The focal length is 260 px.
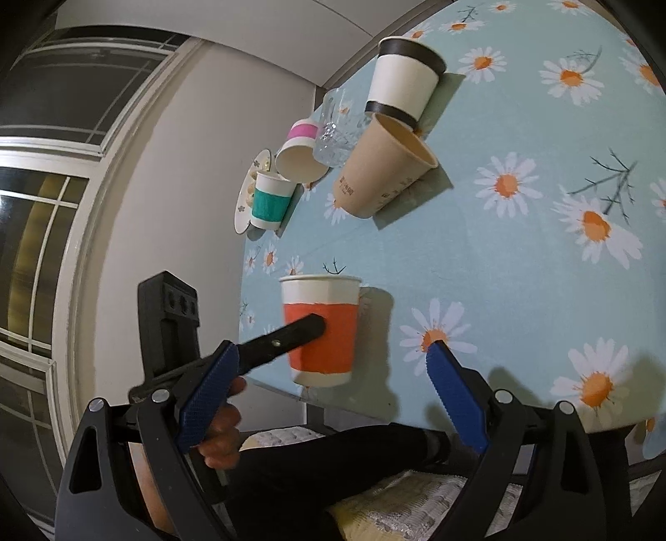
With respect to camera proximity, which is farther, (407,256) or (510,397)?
(407,256)

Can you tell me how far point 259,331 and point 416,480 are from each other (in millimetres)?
444

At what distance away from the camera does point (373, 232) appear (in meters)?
0.26

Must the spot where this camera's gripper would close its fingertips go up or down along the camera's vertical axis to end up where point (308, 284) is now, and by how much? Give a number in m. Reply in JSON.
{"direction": "up", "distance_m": 0.030}

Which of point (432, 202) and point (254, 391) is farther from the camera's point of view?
point (254, 391)

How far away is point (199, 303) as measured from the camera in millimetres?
747

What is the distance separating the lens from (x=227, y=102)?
36.72 inches

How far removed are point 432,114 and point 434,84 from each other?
0.114ft

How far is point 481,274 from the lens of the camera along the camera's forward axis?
161 mm

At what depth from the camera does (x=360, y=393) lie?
234 millimetres

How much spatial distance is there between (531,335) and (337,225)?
0.25 metres

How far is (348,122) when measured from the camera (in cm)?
23.5

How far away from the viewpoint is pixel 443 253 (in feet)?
0.62

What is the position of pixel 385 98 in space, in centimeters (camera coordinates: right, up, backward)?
(5.2, 16.6, -19.3)

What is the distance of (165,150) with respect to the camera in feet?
2.40

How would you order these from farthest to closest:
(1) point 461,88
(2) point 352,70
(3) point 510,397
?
1. (2) point 352,70
2. (1) point 461,88
3. (3) point 510,397

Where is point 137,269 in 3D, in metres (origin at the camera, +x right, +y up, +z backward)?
(-0.602, 0.022, -0.632)

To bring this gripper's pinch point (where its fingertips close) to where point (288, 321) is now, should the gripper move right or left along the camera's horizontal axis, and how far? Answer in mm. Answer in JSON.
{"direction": "left", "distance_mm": 35}

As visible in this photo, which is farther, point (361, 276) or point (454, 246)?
point (361, 276)

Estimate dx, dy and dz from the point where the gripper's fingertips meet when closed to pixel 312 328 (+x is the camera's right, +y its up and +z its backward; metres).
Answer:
(-0.014, -0.001, -0.054)

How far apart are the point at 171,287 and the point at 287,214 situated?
283 mm

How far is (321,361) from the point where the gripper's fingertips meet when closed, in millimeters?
72

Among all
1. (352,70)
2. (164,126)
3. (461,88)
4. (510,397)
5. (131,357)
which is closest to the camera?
(510,397)

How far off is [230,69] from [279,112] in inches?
16.24

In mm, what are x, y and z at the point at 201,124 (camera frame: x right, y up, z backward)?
(-544, 644, -839)

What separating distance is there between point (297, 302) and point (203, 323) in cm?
67.8

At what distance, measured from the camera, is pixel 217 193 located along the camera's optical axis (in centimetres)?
85.2
